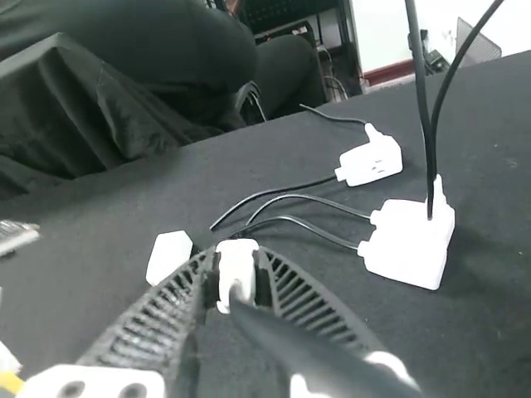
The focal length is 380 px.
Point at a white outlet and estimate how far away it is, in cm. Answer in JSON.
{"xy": [371, 162], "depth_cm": 30.8}
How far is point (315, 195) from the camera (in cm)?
33.3
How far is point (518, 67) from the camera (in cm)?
33.9
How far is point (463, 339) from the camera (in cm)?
21.6
